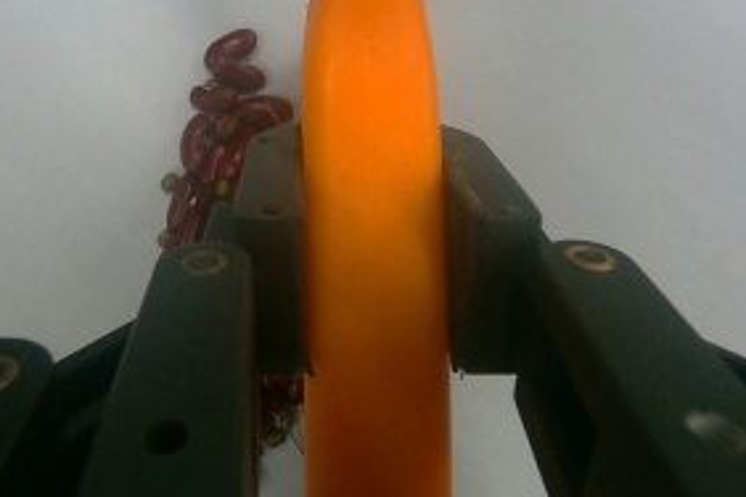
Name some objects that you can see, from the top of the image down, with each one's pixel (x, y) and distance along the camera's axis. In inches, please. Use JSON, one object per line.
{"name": "red kidney bean", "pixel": [239, 43], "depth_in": 6.4}
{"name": "red kidney bean", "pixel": [247, 77], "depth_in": 6.4}
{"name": "red kidney bean", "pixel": [202, 96], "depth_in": 6.3}
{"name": "red kidney bean", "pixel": [263, 112], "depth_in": 6.3}
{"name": "red kidney bean", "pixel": [226, 128], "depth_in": 6.3}
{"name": "red kidney bean", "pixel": [194, 136], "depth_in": 6.3}
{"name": "red kidney bean", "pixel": [234, 154], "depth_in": 6.3}
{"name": "red kidney bean", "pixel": [207, 170], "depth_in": 6.2}
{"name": "red kidney bean", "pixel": [202, 202], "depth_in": 6.2}
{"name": "red kidney bean", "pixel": [178, 210], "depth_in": 6.2}
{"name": "red kidney bean", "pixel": [191, 231], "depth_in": 6.2}

